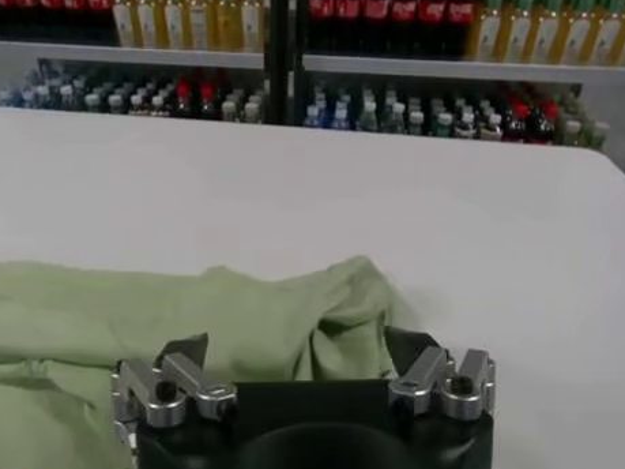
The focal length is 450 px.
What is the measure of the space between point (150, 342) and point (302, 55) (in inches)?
42.64

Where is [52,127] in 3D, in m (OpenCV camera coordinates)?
(-0.355, -0.146, 0.597)

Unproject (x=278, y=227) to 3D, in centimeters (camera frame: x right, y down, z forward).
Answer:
(-3.3, -0.7, 42.7)

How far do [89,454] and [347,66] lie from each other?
1179 mm

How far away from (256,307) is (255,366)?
0.175 feet

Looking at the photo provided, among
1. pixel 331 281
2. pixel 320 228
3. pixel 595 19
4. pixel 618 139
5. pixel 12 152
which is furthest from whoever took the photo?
pixel 618 139

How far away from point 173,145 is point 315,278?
31.1cm

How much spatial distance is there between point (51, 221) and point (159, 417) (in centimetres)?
34.0

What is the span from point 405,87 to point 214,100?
0.61 m

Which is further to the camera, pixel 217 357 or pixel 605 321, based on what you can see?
pixel 605 321

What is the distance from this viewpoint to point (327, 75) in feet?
4.85

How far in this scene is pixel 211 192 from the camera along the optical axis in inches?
18.66

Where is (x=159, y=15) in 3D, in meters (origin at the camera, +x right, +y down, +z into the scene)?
(-0.426, -0.609, 1.244)

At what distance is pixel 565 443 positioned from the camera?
0.26m

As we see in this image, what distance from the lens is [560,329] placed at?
1.104ft

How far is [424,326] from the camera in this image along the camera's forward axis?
33.1cm

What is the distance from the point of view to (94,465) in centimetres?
23.0

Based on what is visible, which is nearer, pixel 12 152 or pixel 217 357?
pixel 217 357

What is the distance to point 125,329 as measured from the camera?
0.31m

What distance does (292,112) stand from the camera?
1.28m

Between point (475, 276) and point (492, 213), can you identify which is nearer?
point (475, 276)

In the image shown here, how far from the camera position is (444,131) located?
1.33 m

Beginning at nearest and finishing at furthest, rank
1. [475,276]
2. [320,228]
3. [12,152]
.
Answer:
[475,276] < [320,228] < [12,152]
